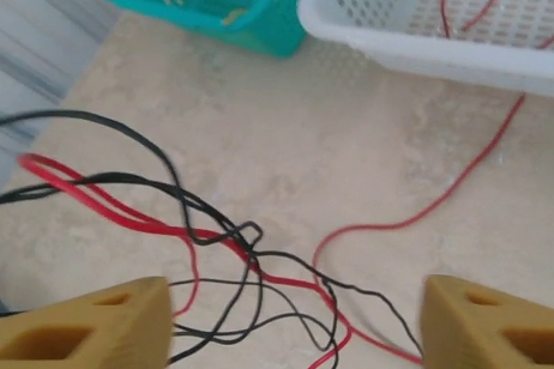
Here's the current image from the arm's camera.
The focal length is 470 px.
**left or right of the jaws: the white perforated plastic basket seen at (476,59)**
Right

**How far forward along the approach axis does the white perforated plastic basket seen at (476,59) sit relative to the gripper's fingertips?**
209mm

